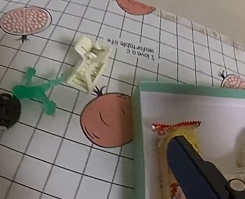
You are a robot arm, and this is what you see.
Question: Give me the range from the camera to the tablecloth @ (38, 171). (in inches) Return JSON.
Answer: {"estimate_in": 7.5}

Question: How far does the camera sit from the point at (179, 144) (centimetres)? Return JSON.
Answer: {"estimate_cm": 10.7}

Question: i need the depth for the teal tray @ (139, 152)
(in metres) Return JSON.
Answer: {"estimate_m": 0.209}

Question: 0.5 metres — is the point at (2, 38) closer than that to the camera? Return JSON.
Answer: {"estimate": true}

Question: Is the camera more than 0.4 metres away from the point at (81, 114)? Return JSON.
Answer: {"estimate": false}

